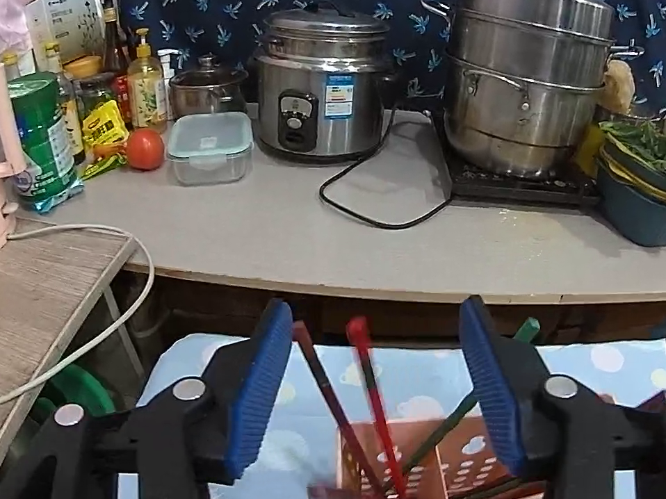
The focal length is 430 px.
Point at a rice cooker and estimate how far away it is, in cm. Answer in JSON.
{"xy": [324, 61], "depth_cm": 68.3}
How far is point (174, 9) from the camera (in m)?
0.916
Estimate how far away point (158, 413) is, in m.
0.067
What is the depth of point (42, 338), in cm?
32.2
